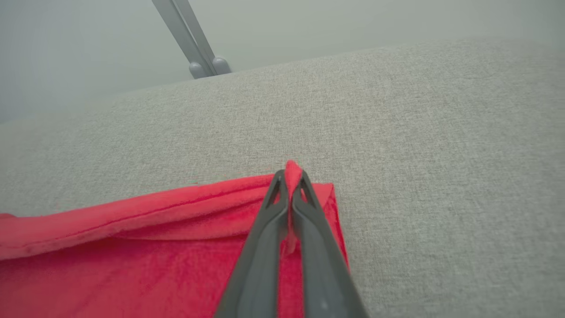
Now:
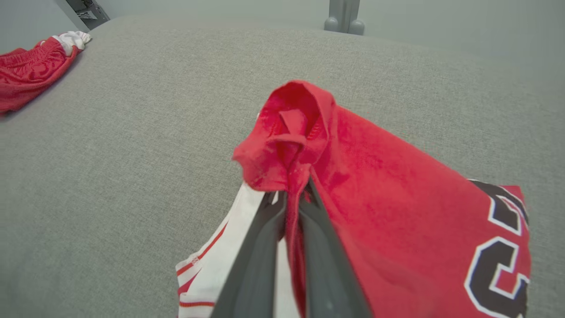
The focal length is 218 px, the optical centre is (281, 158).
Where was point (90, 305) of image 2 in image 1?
out of view
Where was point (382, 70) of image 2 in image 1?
[165, 119]
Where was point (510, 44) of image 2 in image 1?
[354, 32]
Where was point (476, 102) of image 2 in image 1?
[251, 122]
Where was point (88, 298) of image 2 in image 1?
out of view
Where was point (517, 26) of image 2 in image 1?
[349, 14]
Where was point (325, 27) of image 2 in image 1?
[191, 72]
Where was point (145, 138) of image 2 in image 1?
out of view
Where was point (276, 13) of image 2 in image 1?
[141, 74]
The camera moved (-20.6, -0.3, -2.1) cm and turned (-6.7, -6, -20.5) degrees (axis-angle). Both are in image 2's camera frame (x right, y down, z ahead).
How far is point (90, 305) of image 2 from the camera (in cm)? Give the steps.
Same point in image 1: out of view, so can't triangulate
Estimated depth ≈ 18.3 cm
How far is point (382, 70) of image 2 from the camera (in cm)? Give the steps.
Same point in image 1: (165, 119)
Lens distortion: small
Corrected for the turn = (165, 119) rotated by (6.7, 6, 20.5) degrees = (214, 60)
Parallax in x = 214 - 382 = -168 px
Pixels from centre = 214 - 281 = -67 px
Depth = (focal length × move right - pixels from centre × move ahead) / parallax = (218 × (-20.6) - (-67) × (-2.1)) / (-168) = (-4490.8 - 140.7) / (-168) = -4631.5 / (-168) = 27.6 cm
